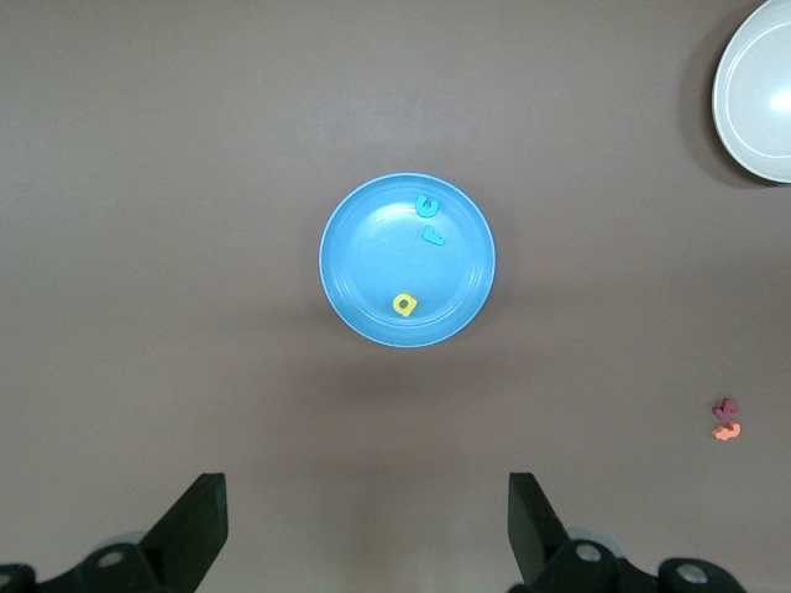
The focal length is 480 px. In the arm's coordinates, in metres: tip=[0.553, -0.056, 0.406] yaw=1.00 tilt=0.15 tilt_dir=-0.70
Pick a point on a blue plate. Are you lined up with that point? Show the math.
Blue plate: at (408, 243)
Where the gripper would land: (396, 274)
Gap right in the picture ≈ 0.014 m
Gap up in the picture ≈ 0.035 m
Picture right, in the arm's axes = (cos(yaw), sin(yaw)) = (cos(1.00), sin(1.00)) = (0.540, 0.841)
Picture up, in the arm's axes = (-sin(yaw), cos(yaw)) = (-0.841, 0.540)
Move = gap right × picture right + gap up × picture up = 0.014 × (0.540, 0.841) + 0.035 × (-0.841, 0.540) = (-0.022, 0.031) m
Goal = tip + move = (0.553, -0.056) + (-0.022, 0.031) = (0.531, -0.025) m
Distance to move = √((-0.022)² + 0.031²) = 0.038 m
Lined up (within 0.02 m)? 0.038 ≥ 0.02, so no
